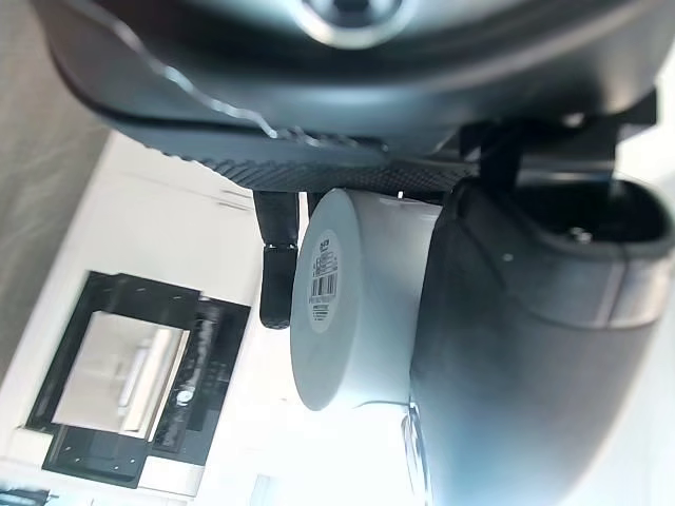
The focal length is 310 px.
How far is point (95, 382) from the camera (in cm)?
84.4
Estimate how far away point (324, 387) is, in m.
0.077
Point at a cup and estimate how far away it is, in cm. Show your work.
Position in the image: (352, 305)
Endpoints: (340, 408), (376, 193)
Apparent size = sqrt((376 - 340)^2 + (408 - 193)^2) = 218 px
Real size ≈ 5.3 cm
Depth = focal length * real size / apparent size = 310 * 5.3 / 218 = 7.5 cm
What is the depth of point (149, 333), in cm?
89.3
